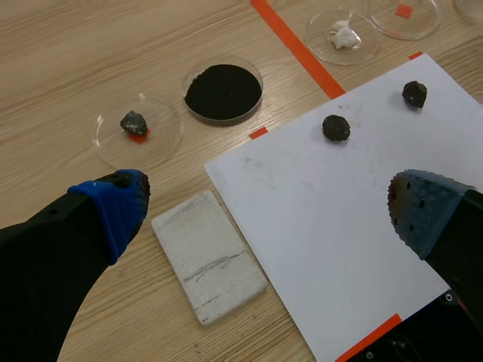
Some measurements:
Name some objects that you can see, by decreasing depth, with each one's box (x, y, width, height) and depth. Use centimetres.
- clear glass dish: [367, 0, 75, 40]; 37.2 cm
- clear glass dish: [306, 10, 74, 55]; 36.4 cm
- white cotton piece: [332, 20, 17, 12]; 35.3 cm
- white cotton piece: [331, 26, 26, 23]; 34.3 cm
- petri dish with black powder: [183, 56, 80, 69]; 32.9 cm
- dark rock: [402, 81, 25, 28]; 30.9 cm
- petri dish with black powder: [92, 94, 90, 76]; 30.2 cm
- dark rock: [120, 111, 28, 25]; 29.6 cm
- dark rock: [323, 115, 27, 26]; 29.3 cm
- white paper sheet: [205, 55, 278, 306]; 28.2 cm

